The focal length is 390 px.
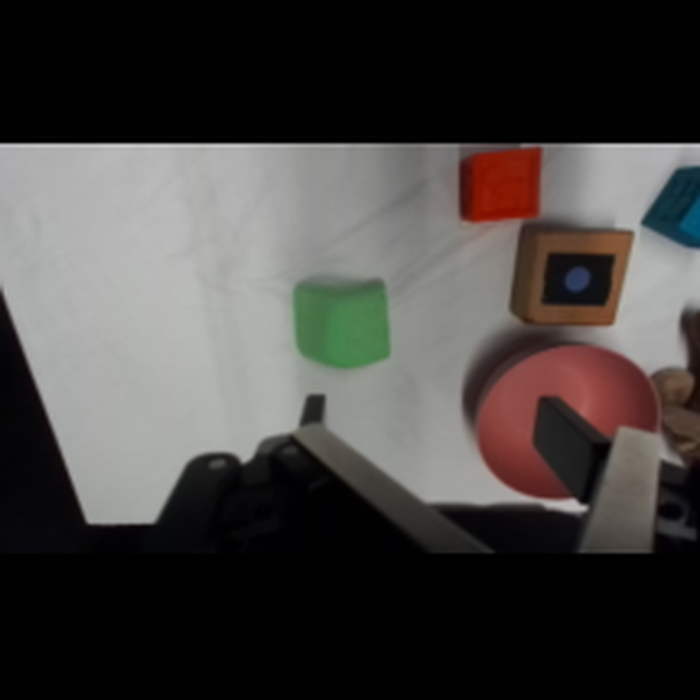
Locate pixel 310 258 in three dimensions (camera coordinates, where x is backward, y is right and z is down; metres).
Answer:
(-0.411, -0.041, -0.095)

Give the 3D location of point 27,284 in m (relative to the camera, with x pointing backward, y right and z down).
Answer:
(-0.436, -0.354, -0.072)

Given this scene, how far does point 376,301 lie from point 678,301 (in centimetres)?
31.3

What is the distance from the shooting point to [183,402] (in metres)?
0.474

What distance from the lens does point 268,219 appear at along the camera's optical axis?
0.401 metres

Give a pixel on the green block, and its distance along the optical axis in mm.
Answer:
[340,323], 386 mm

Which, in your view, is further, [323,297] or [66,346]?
[66,346]

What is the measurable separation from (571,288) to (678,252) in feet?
0.411

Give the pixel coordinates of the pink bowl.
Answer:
(532, 411)

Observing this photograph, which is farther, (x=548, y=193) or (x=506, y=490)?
(x=506, y=490)

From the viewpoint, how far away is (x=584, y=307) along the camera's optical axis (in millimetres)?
374

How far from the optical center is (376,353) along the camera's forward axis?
421 millimetres

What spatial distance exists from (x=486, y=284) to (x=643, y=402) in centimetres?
19.3

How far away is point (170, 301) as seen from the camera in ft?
1.423

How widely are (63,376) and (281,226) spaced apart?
1.051ft

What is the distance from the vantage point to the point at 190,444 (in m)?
0.493

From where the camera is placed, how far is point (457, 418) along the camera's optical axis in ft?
1.519

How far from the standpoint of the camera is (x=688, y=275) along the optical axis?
395 millimetres

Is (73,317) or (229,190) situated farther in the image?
(73,317)
